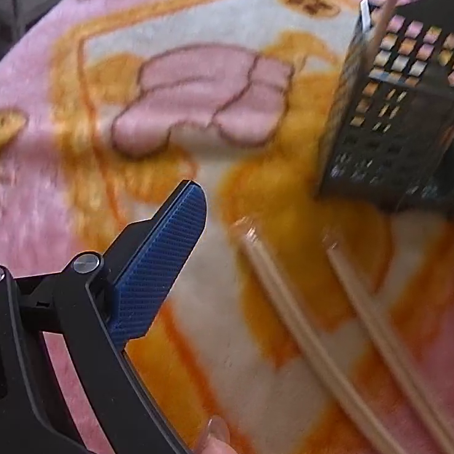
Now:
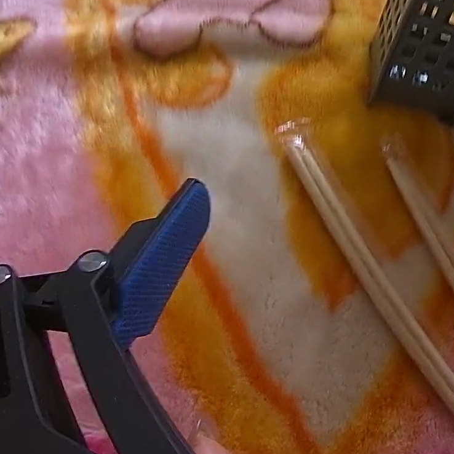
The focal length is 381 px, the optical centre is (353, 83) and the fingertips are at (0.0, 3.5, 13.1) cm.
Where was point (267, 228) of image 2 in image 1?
[225, 304]
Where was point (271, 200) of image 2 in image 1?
[229, 281]
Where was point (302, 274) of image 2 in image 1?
[253, 341]
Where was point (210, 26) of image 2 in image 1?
[177, 129]
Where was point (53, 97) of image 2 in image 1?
[47, 188]
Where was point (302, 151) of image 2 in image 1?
[254, 242]
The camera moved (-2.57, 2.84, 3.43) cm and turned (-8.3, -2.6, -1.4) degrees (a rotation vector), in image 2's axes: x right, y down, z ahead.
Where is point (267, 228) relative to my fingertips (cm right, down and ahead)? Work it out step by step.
In image 1: (225, 304)
Lens distortion: too large to triangulate
Depth ≈ 15.5 cm
Right of the camera ≈ -3.8 cm
Down from the camera ≈ 6.4 cm
From the fingertips = (right, down, depth) - fingertips = (-3.8, 6.4, 15.5) - (0.0, 3.5, 13.1) = (-3.8, 2.9, 2.4) cm
Is that point where the fingertips would close? no
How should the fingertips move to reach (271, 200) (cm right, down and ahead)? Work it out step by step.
In image 1: (229, 281)
Lens distortion: too large to triangulate
Depth ≈ 16.6 cm
Right of the camera ≈ -3.8 cm
Down from the camera ≈ 5.4 cm
From the fingertips = (right, down, depth) - fingertips = (-3.8, 5.4, 16.6) - (0.0, 3.5, 13.1) = (-3.8, 1.9, 3.5) cm
Is that point where the fingertips would close? no
